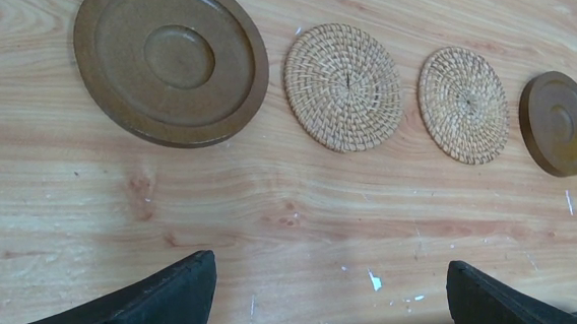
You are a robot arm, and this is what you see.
Q1. How far are the tips of the gripper jaws from the tan woven coaster near (341, 79)? Use m. Just the number.
A1. 0.19

